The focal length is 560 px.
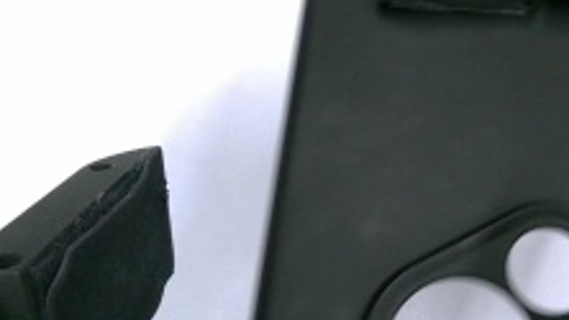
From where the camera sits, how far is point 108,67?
0.260 meters

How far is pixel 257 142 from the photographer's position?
0.252 m

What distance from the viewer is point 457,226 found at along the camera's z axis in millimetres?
111

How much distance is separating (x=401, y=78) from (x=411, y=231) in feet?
0.125

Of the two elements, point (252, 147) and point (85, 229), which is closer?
point (85, 229)

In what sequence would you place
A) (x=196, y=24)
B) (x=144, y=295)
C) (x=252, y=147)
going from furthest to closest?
(x=196, y=24) > (x=252, y=147) > (x=144, y=295)

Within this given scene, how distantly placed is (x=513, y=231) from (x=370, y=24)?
0.062m

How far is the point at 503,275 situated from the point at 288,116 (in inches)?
2.29

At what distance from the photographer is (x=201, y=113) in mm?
255

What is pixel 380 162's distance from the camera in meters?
0.120

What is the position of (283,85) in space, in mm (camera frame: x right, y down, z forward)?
(0, -35, 265)

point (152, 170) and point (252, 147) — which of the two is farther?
point (252, 147)

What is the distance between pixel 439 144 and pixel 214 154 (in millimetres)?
143

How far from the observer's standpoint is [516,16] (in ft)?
0.439

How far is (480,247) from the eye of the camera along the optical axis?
10.8 cm

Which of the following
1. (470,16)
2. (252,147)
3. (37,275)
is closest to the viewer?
(37,275)

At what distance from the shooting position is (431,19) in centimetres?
13.6

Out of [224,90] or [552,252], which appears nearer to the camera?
[552,252]

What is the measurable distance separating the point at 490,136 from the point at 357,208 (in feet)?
0.113

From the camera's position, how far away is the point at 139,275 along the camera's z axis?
8.1cm

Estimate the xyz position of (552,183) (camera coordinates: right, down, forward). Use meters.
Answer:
(0.058, 0.005, 0.113)

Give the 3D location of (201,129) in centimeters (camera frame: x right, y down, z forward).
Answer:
(-3.5, -1.3, 25.2)

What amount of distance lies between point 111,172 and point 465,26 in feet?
0.304
